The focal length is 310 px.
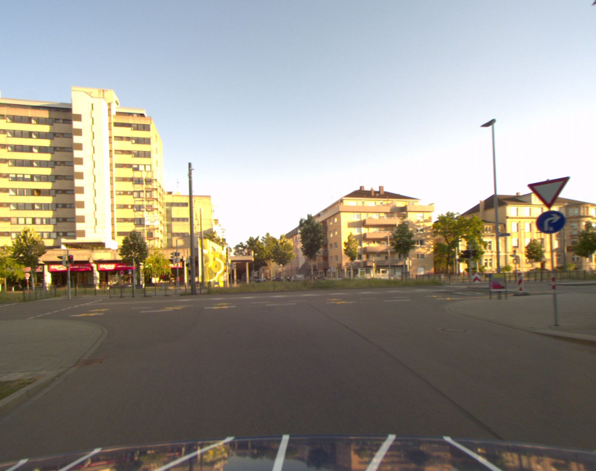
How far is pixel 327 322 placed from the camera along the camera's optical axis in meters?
10.1

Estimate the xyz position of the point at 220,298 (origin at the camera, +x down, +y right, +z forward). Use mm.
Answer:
(4203, -5138, 20310)

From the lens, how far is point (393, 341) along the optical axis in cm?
712

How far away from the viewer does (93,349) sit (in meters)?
7.13

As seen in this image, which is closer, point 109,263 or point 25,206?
point 109,263

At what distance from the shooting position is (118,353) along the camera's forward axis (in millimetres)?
6768

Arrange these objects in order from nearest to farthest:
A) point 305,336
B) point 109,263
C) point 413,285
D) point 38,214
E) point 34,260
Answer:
point 305,336 → point 413,285 → point 34,260 → point 109,263 → point 38,214

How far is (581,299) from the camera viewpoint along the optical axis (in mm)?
14989

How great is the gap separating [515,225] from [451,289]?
209 ft

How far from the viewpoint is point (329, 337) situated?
7716 millimetres

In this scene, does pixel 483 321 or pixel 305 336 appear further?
pixel 483 321

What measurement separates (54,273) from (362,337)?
211 feet

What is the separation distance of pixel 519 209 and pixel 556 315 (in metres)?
77.9

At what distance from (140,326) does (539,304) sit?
1579 centimetres

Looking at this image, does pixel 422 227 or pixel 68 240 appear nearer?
pixel 68 240

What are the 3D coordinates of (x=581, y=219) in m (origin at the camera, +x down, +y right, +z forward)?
(-3.24, 65.80, 76.60)

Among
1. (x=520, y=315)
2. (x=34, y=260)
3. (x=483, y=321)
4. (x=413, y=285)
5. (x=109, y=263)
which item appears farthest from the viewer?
(x=109, y=263)

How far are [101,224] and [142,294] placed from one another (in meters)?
42.5

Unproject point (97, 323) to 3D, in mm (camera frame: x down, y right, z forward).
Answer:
(3345, -7596, 11264)

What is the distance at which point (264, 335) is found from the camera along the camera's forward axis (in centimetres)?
830

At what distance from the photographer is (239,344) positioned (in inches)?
283

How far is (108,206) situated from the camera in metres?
61.5

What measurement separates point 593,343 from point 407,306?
25.2ft
